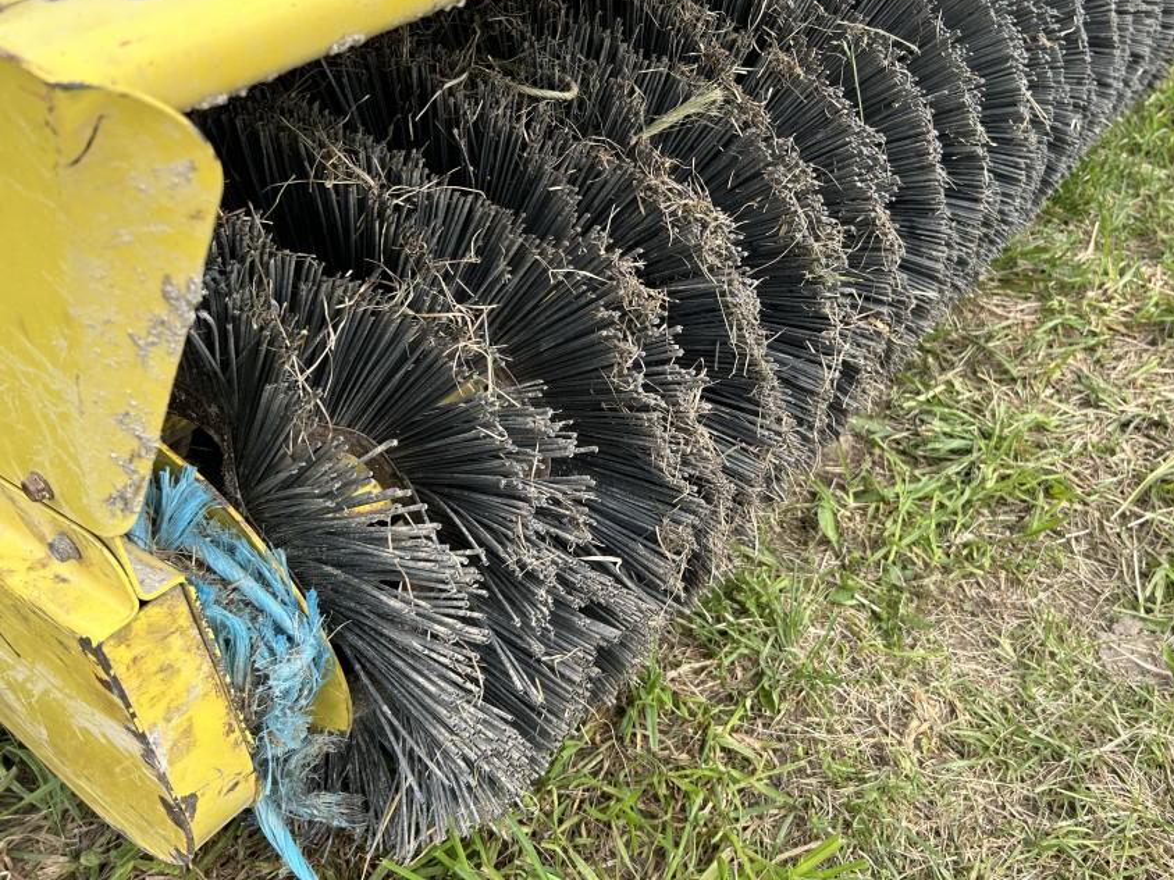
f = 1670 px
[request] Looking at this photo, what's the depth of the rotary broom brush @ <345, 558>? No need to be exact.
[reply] 158 cm
